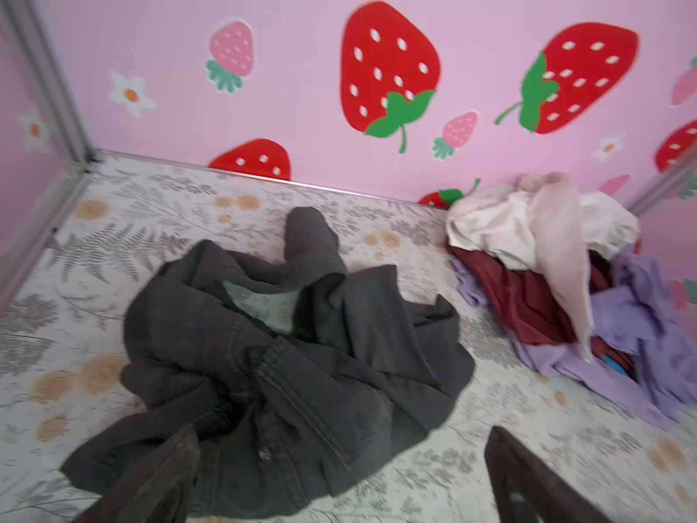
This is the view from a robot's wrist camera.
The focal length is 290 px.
1. What's the as-the-crow-flies distance from the cloth @ (299, 361) to the surface at (439, 158)?
Around 0.499 m, point to point.
2. Estimate depth: the cloth @ (299, 361).
Roughly 0.208 m from the viewpoint.
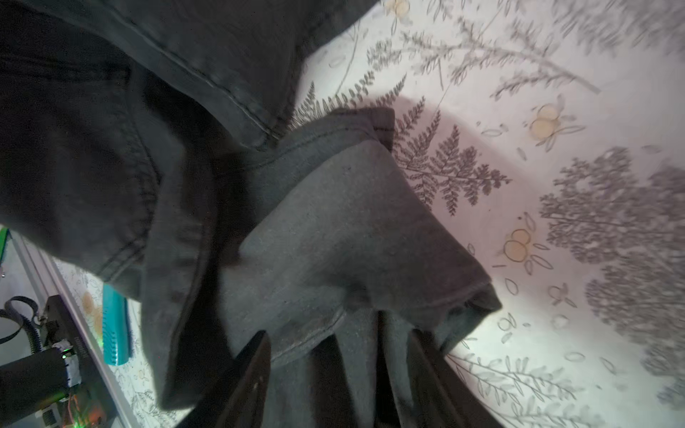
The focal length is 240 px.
3. What's the as-the-crow-flies distance from the surface at (572, 250) to the cloth @ (334, 241)?
Around 0.117 m, point to point.
4. Estimate depth: the cloth @ (334, 241).
Roughly 0.111 m from the viewpoint.
